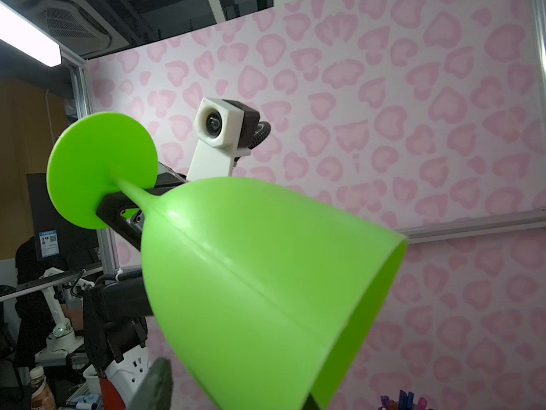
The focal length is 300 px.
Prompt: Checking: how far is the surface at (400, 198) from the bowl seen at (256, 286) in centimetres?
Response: The vector from the surface at (400, 198) to the bowl seen at (256, 286) has a length of 71.6 centimetres.

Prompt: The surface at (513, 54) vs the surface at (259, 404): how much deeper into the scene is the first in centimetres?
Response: With the surface at (259, 404) set to zero depth, the surface at (513, 54) sits at 64.4 centimetres.

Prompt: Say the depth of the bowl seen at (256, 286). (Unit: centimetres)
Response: The distance between the camera and the bowl seen at (256, 286) comes out to 8.0 centimetres.

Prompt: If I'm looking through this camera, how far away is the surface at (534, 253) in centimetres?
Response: Seen from the camera, the surface at (534, 253) lies at a depth of 73.7 centimetres.

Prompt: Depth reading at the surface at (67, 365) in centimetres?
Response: The surface at (67, 365) has a depth from the camera of 107.3 centimetres.

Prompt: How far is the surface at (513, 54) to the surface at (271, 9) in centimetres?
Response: The distance from the surface at (513, 54) to the surface at (271, 9) is 51.9 centimetres.

